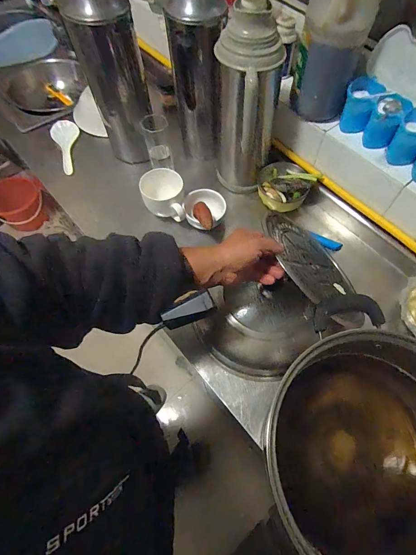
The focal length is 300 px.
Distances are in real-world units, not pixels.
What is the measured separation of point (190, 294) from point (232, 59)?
1.374 feet

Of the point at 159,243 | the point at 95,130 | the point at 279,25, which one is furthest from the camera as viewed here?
the point at 95,130

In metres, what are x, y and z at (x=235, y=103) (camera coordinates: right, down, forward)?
(0.062, -0.355, 0.614)

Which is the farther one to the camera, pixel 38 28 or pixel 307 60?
pixel 38 28

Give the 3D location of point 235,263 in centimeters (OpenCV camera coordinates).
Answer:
(4.3, -2.0, 42.0)

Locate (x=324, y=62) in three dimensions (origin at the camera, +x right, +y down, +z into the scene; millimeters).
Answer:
(219, -396, 536)

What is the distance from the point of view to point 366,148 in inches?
23.29

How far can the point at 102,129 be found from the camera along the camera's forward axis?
0.88 m

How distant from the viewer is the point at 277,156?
70.3 cm

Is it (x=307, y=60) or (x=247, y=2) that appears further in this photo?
(x=307, y=60)

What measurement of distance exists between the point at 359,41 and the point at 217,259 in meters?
0.47

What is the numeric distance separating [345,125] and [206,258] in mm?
467

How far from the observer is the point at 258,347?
0.50 metres

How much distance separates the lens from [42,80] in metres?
1.09

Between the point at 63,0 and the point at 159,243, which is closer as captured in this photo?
the point at 159,243

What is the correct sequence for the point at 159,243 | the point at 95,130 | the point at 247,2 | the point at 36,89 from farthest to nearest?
the point at 36,89 → the point at 95,130 → the point at 247,2 → the point at 159,243

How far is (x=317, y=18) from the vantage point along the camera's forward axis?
0.50m

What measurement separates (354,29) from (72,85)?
36.49 inches

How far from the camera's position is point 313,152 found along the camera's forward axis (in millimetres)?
656

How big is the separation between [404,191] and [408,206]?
0.03 m

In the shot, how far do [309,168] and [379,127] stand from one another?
0.17 metres

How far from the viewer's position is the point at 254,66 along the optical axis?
508 millimetres

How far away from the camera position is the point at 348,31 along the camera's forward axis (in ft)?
1.62
